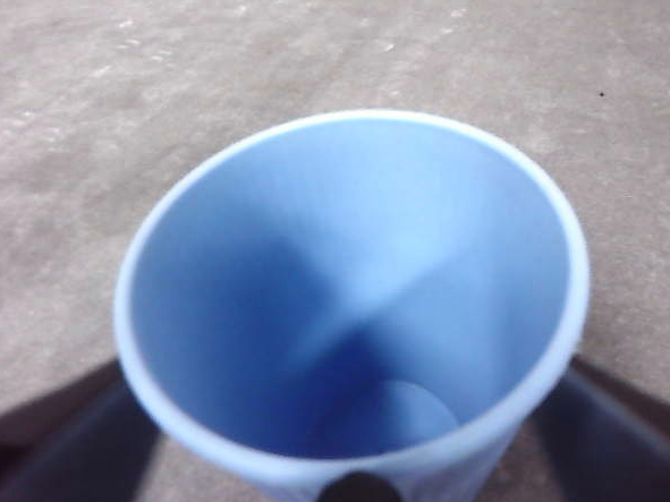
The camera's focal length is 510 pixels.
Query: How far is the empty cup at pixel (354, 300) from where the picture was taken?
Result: Looks like 155 millimetres.
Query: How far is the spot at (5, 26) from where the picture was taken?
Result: Looks like 491 millimetres.
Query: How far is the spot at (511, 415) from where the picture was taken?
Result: Looks like 68 millimetres.
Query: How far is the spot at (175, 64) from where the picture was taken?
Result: Looks like 387 millimetres.
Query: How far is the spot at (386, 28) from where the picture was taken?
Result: Looks like 377 millimetres.
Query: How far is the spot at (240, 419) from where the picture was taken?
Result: Looks like 124 millimetres.
